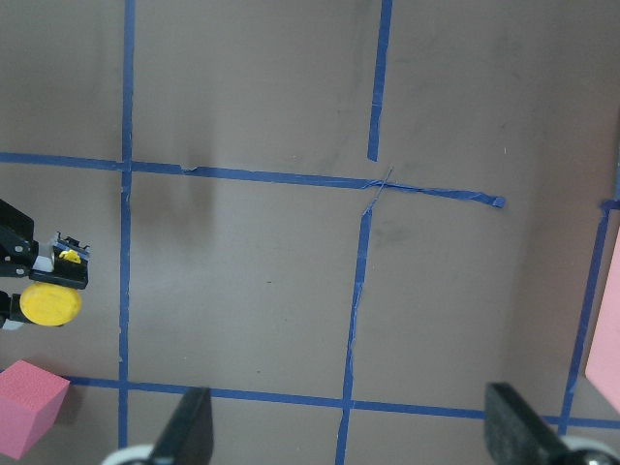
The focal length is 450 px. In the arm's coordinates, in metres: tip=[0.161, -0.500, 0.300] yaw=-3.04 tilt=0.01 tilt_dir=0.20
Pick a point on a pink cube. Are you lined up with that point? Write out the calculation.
Pink cube: at (33, 392)
Going straight down, the gripper lands at: (330, 259)
Offset right in the image ≈ -0.301 m
Offset up in the image ≈ -0.126 m
Image right, in the arm's axes = (cos(yaw), sin(yaw)) = (cos(-3.04), sin(-3.04)) = (-0.995, -0.101)
Image up, in the arm's axes = (-sin(yaw), cos(yaw)) = (0.101, -0.995)
Move = offset right × image right + offset up × image up = -0.301 × (-0.995, -0.101) + (-0.126) × (0.101, -0.995) = (0.287, 0.156) m
New position = tip + move = (0.161, -0.500) + (0.287, 0.156) = (0.448, -0.344) m
Distance to move = √(0.287² + 0.156²) = 0.327 m
Lined up (within 0.02 m)? 0.327 ≥ 0.02, so no
